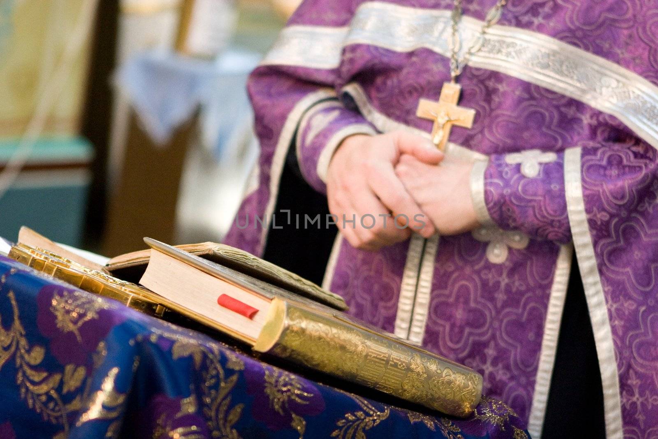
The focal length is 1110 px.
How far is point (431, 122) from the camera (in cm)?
136.5
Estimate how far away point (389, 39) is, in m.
1.398
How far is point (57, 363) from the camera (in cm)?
93.9
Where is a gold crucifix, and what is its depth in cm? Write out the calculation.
Location: (446, 114)
Opposite edges: (436, 147), (454, 83)
Span in pixels = √((454 - 436)² + (147 - 83)²) = 66 px
Actual span ≈ 8.0 cm
Distance = focal length · actual span / span in pixels = 1110 · 8.0 / 66 = 134.5 cm
